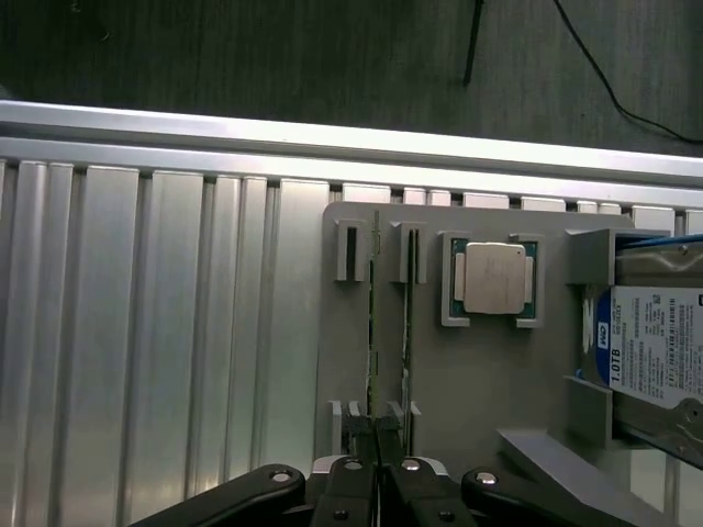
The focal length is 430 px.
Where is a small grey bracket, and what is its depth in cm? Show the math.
Pixel: (353, 235)
Opposite edges: (352, 220), (352, 280)
Span in pixels = 280 - 220 = 60 px
Real span ≈ 3.6 cm
Depth = focal length · real span / span in pixels = 430 · 3.6 / 60 = 25.8 cm
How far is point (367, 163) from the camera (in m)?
0.288
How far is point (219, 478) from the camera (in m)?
0.268
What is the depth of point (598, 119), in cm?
120.6
